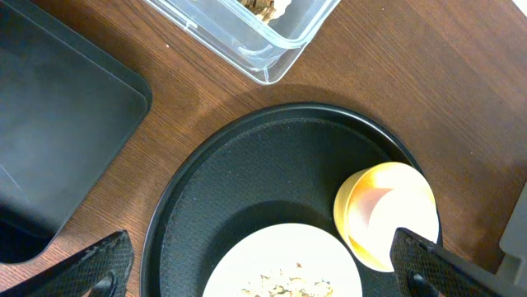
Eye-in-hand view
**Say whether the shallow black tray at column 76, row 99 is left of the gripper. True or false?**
True

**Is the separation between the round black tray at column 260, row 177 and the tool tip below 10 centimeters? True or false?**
False

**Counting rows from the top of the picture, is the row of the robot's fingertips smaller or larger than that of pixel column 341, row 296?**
Smaller

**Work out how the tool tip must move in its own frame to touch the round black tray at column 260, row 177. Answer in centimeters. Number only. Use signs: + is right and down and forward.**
-0.4, 9.2, 19.0

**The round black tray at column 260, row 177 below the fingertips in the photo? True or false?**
False

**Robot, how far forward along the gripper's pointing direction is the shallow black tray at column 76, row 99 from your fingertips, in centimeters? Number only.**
18.4

